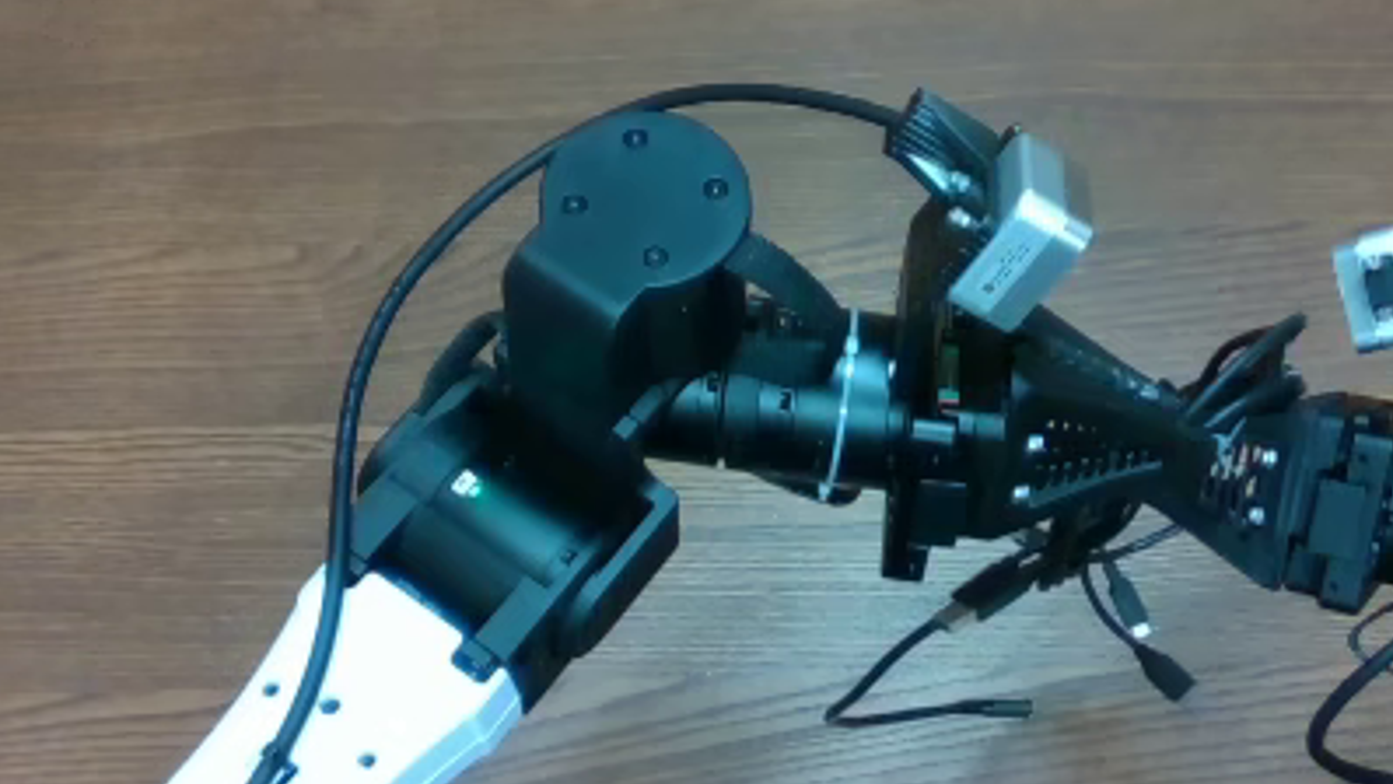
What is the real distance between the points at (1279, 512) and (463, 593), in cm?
29.7
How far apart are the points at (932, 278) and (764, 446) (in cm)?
7.8
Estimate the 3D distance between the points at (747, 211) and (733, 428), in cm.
8.7
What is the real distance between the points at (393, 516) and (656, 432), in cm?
8.5
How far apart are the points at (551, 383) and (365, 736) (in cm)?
11.0
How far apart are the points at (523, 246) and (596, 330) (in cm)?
3.1
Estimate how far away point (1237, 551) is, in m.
0.579
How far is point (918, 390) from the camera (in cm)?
46.6
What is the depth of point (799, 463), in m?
0.498
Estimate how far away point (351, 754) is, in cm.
43.1
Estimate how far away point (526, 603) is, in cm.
44.8
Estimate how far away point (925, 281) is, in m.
0.509
